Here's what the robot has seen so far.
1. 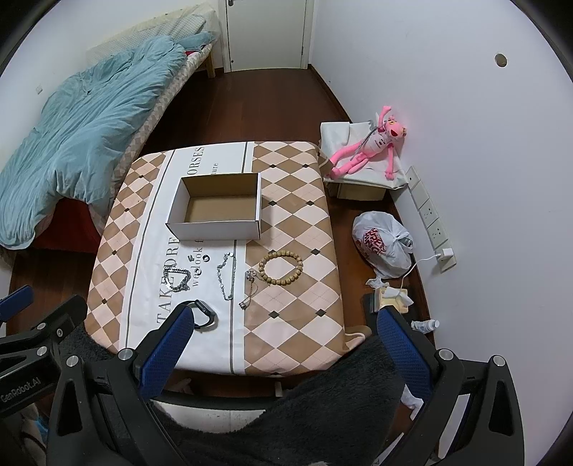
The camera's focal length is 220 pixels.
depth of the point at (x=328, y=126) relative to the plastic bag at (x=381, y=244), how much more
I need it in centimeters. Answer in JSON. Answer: {"answer_cm": 27.6}
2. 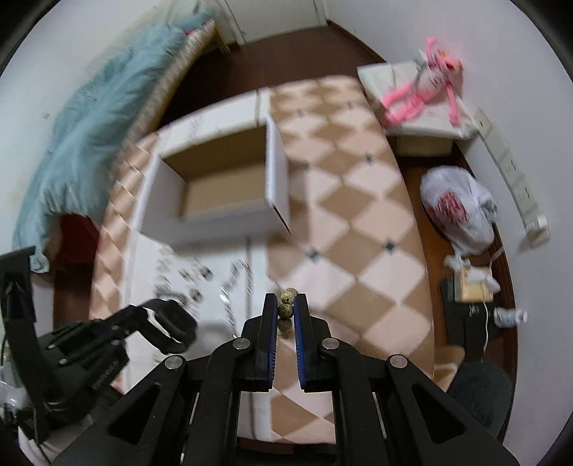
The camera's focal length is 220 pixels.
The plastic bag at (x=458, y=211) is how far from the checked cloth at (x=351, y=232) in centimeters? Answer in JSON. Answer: {"answer_cm": 43.9}
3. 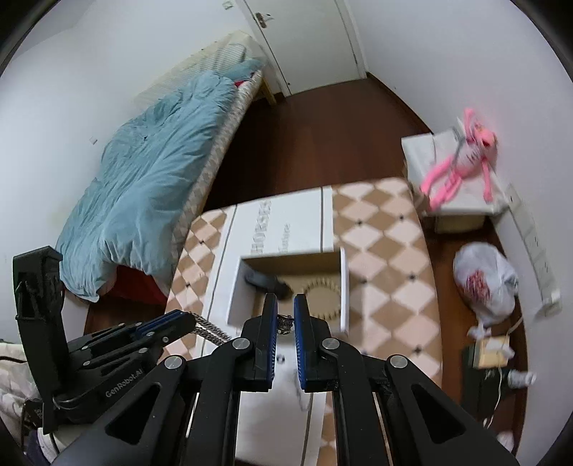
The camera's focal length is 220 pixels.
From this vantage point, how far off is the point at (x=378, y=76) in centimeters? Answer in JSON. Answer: {"answer_cm": 146.4}
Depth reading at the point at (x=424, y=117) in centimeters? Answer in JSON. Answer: {"answer_cm": 95.7}
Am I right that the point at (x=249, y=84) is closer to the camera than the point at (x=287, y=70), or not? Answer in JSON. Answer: {"answer": true}
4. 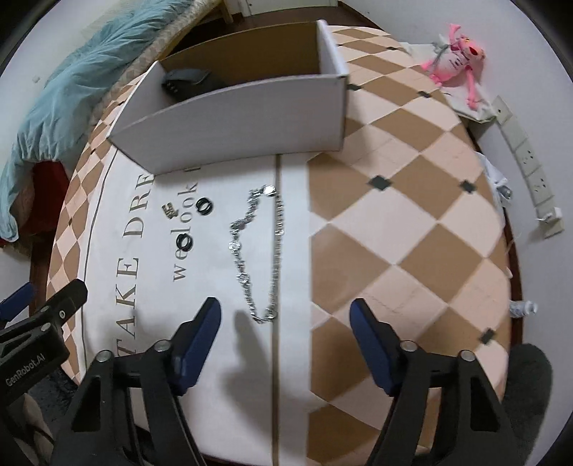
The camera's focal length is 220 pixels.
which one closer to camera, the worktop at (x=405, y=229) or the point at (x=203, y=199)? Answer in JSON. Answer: {"answer": "worktop at (x=405, y=229)"}
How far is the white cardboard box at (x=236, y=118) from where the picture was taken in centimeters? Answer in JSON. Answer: {"answer_cm": 12.4}
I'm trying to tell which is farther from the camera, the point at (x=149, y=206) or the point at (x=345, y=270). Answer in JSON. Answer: {"answer": "point at (x=149, y=206)"}
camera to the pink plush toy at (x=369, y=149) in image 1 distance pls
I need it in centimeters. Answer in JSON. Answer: {"answer_cm": 87.4}
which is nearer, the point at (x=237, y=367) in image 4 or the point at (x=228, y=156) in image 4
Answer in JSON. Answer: {"answer": "point at (x=237, y=367) in image 4"}
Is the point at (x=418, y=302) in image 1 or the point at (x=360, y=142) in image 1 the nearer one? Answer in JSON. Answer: {"answer": "point at (x=418, y=302) in image 1"}
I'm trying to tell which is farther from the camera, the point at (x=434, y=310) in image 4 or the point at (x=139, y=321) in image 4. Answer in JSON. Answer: {"answer": "point at (x=139, y=321) in image 4"}
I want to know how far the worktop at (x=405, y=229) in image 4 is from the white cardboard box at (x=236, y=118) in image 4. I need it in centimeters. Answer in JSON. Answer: {"answer_cm": 13.3}
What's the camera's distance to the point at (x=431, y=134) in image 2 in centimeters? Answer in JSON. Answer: {"answer_cm": 52.8}
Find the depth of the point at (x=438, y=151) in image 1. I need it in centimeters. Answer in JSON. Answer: {"answer_cm": 59.1}
